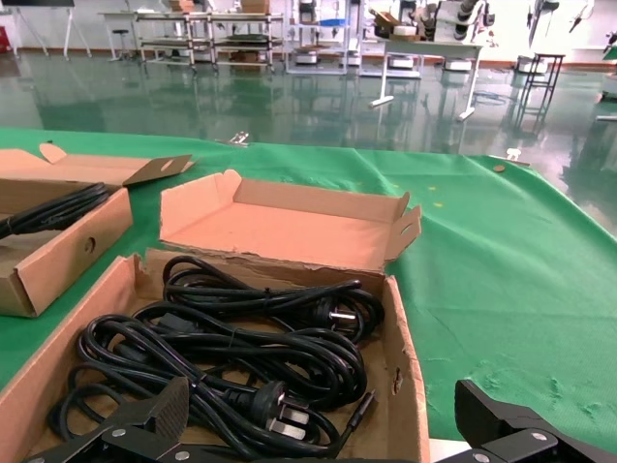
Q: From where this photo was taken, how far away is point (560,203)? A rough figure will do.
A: 2 ft
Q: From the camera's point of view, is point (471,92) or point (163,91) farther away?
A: point (163,91)
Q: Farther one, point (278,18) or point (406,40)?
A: point (278,18)
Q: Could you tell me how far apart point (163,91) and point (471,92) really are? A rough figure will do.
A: 10 ft
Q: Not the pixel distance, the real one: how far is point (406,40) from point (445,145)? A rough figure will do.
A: 3 ft
